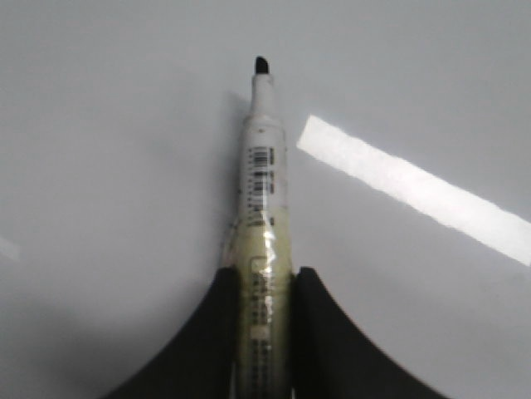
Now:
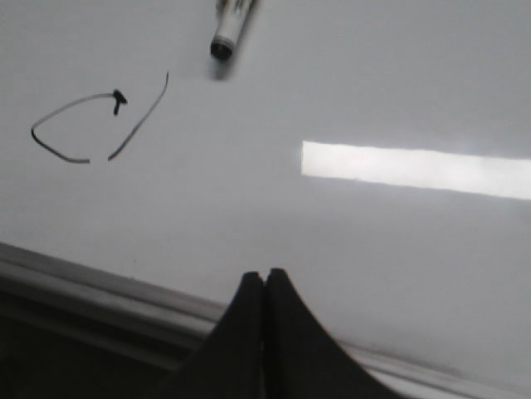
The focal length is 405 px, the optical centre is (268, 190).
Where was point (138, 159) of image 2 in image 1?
out of view
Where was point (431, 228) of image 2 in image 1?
out of view
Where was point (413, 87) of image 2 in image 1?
out of view
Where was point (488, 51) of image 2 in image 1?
out of view
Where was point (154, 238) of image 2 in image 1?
out of view
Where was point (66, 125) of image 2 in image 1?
out of view
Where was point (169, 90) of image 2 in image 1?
out of view
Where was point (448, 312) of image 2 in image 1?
out of view
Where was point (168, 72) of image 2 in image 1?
out of view
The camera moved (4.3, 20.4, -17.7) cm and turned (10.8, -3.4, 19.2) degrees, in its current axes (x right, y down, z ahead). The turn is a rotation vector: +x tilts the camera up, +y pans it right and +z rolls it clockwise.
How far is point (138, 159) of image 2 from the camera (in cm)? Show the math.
Match in image 1: out of view, so can't triangulate
Depth by eye ≈ 27.3 cm
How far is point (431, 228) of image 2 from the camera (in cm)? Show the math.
Match in image 1: out of view, so can't triangulate
Depth by eye ≈ 22.6 cm
